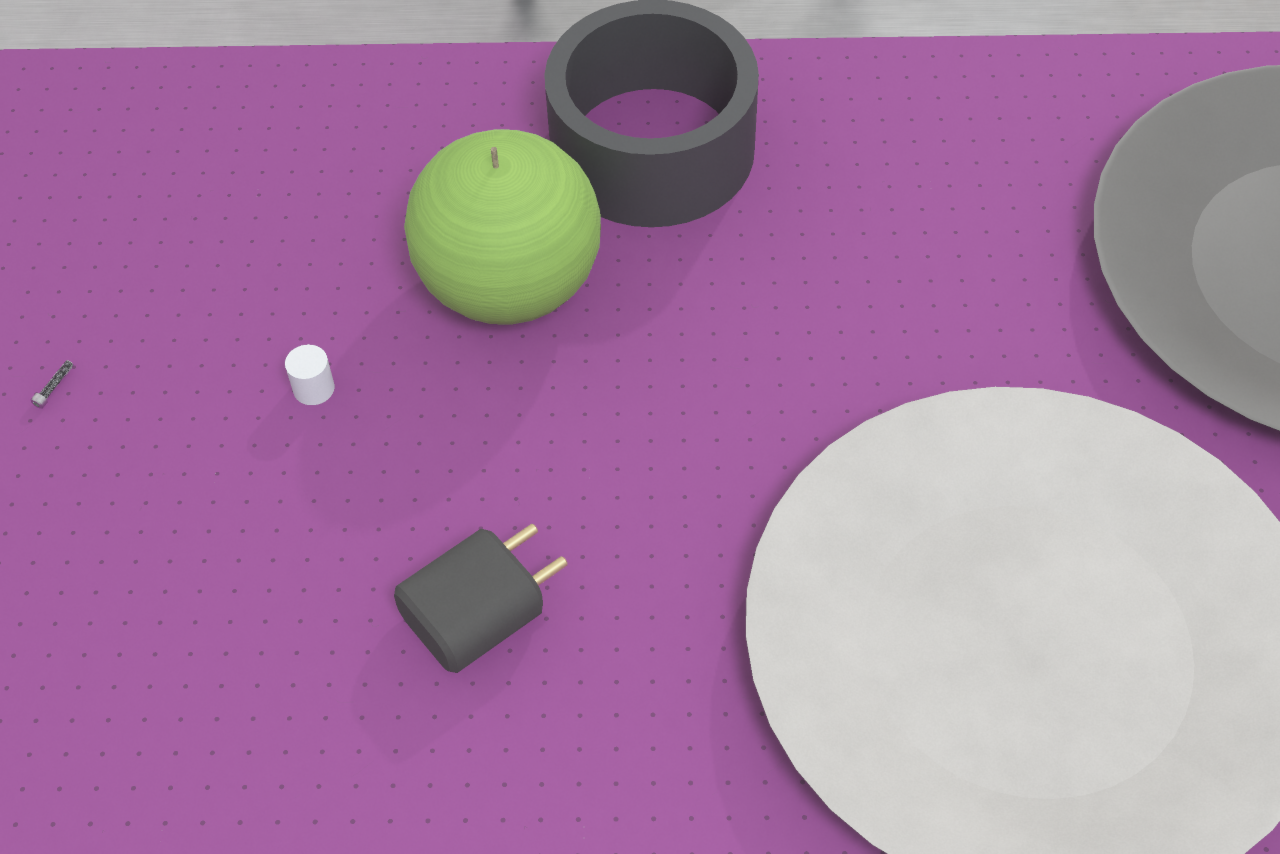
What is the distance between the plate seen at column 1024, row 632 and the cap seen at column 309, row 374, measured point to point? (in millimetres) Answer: approximately 305 millimetres
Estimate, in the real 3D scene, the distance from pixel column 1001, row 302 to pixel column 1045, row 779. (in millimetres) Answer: approximately 222 millimetres
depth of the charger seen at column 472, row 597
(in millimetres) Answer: approximately 681 millimetres
